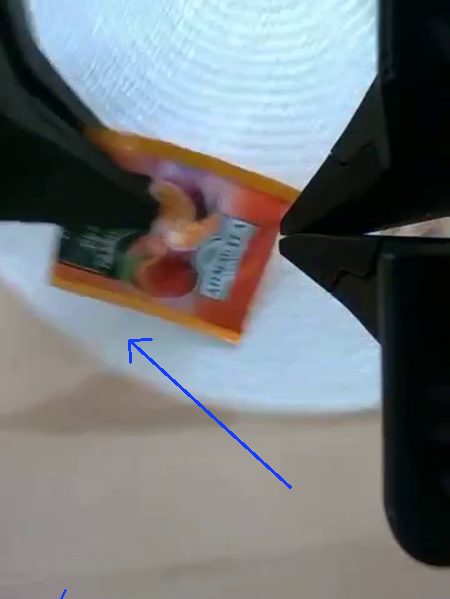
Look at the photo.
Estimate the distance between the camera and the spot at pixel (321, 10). 0.145 m
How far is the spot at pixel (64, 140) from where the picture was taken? 0.100 m
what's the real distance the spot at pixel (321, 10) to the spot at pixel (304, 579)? 0.211 m
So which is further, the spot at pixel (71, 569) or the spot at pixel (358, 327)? the spot at pixel (71, 569)
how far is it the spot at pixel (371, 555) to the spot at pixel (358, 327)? 0.081 m
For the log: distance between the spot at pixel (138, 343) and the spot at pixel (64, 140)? 0.085 m
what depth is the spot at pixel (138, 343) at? 0.162 m
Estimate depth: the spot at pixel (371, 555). 0.149 m
